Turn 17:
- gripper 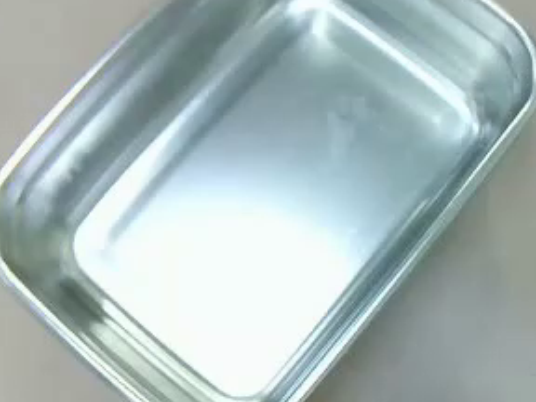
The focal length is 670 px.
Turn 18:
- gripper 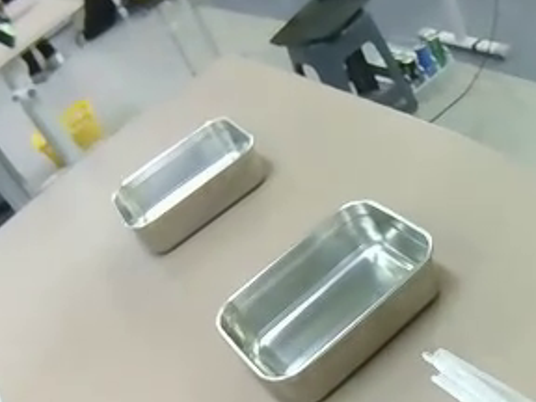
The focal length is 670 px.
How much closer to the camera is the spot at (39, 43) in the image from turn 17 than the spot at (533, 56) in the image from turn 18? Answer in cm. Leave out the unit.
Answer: 213.4
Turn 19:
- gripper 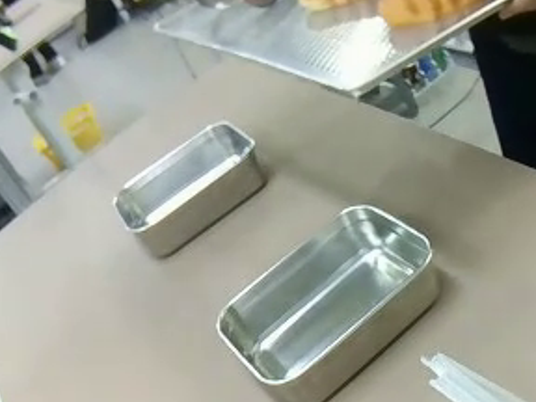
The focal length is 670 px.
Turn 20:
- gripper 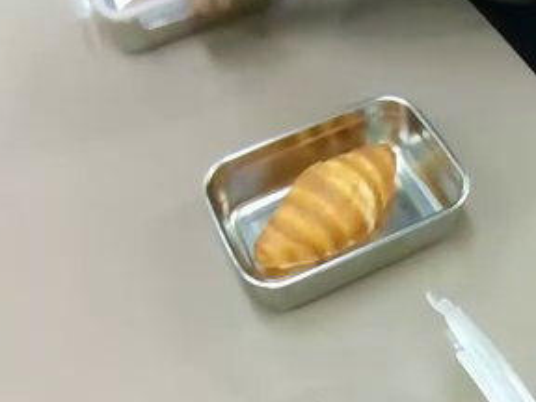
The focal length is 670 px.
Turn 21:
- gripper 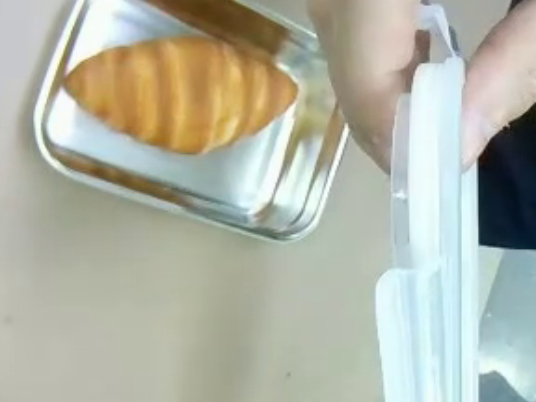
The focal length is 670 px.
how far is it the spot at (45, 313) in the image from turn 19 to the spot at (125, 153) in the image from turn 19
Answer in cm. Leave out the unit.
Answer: 33.9
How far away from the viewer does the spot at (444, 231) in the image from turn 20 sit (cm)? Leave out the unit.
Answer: 50.9
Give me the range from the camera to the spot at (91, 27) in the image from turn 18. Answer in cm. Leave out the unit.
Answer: 567.3
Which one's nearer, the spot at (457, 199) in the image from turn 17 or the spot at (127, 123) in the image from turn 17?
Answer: spot at (457, 199) in the image from turn 17
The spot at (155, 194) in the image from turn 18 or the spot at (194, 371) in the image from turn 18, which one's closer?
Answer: spot at (194, 371) in the image from turn 18
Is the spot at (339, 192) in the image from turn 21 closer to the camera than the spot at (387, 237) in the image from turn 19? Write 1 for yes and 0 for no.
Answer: 1
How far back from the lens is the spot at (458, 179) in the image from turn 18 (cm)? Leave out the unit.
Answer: 67.3
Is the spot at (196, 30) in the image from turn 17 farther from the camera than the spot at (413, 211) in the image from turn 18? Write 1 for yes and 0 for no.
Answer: 0
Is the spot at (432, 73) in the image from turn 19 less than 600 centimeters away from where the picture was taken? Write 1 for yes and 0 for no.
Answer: 1
